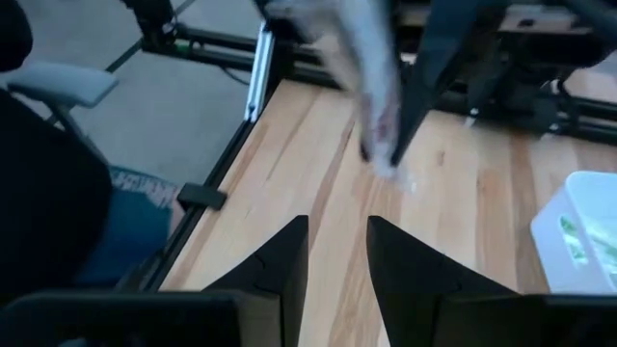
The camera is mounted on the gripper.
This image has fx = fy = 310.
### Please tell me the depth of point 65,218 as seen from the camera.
51.1 cm

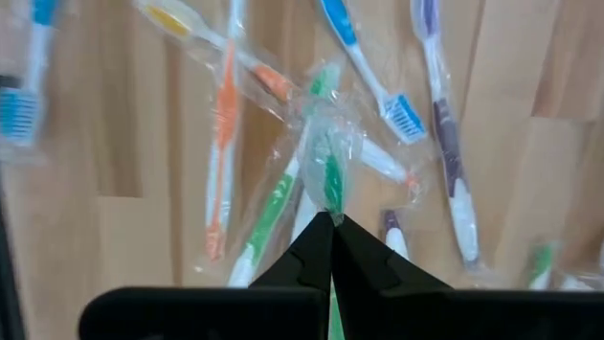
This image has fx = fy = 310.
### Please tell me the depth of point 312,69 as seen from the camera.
17.6 cm

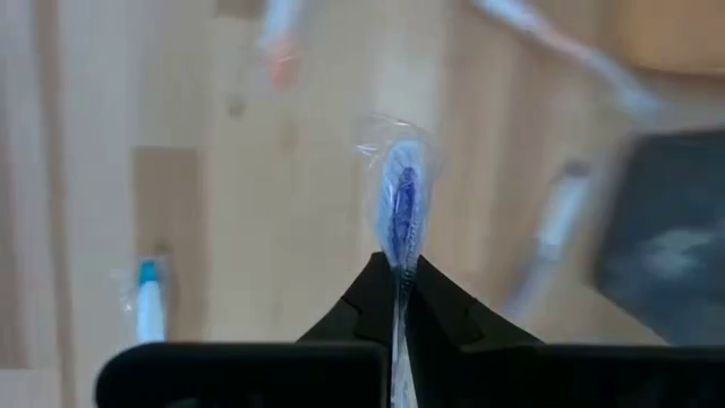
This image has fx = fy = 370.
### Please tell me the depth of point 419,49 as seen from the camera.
22.1 cm

